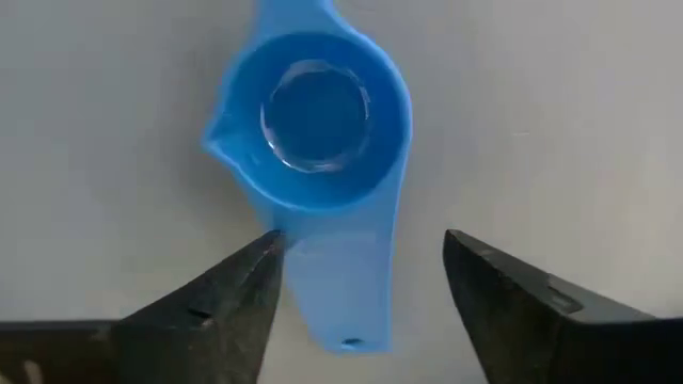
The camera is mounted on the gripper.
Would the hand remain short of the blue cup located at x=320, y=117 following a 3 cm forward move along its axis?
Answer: No.
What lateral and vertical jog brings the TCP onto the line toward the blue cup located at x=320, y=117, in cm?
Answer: 1.7 left, 3.9 up
